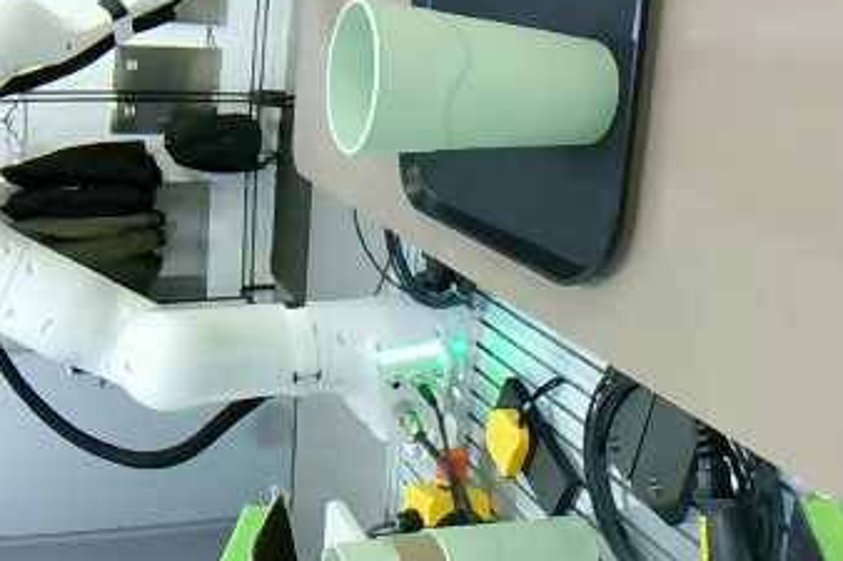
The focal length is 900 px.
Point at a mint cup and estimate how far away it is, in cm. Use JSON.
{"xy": [425, 81], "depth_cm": 45.9}
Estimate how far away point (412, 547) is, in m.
0.749
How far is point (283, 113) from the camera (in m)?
4.390
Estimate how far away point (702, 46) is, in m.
0.468
